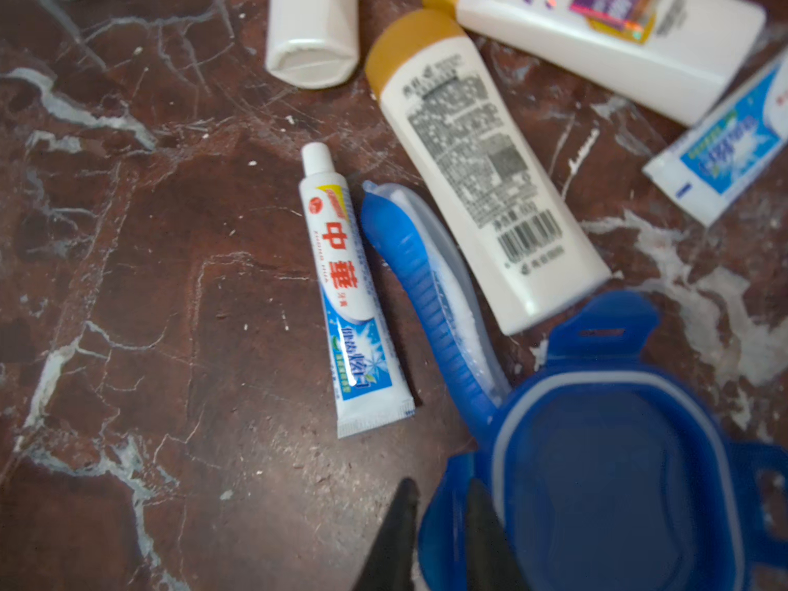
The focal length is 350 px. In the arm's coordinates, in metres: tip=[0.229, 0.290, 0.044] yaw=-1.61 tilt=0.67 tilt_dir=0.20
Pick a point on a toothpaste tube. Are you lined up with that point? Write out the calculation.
Toothpaste tube: at (350, 298)
Spot straight below the gripper: (456, 458)
Offset right in the image ≈ -0.038 m
Offset up in the image ≈ 0.055 m
Image right, in the arm's axes = (cos(yaw), sin(yaw)) = (cos(-1.61), sin(-1.61)) = (-0.039, -0.999)
Image up, in the arm's axes = (-sin(yaw), cos(yaw)) = (0.999, -0.039)
Move = offset right × image right + offset up × image up = -0.038 × (-0.039, -0.999) + 0.055 × (0.999, -0.039) = (0.056, 0.036) m
Target = tip + move = (0.229, 0.290) + (0.056, 0.036) = (0.285, 0.326) m
Length of the move = √(0.056² + 0.036²) = 0.067 m
Lined up (within 0.02 m)? 0.067 ≥ 0.02, so no
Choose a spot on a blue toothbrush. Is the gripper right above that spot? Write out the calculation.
Blue toothbrush: at (425, 282)
Spot straight below the gripper: (456, 458)
Offset right in the image ≈ -0.010 m
Offset up in the image ≈ 0.060 m
Image right, in the arm's axes = (cos(yaw), sin(yaw)) = (cos(-1.61), sin(-1.61)) = (-0.039, -0.999)
Image up, in the arm's axes = (-sin(yaw), cos(yaw)) = (0.999, -0.039)
Move = offset right × image right + offset up × image up = -0.010 × (-0.039, -0.999) + 0.060 × (0.999, -0.039) = (0.060, 0.008) m
Target = tip + move = (0.229, 0.290) + (0.060, 0.008) = (0.289, 0.298) m
Length of the move = √(0.060² + 0.008²) = 0.061 m
Lined up (within 0.02 m)? 0.061 ≥ 0.02, so no
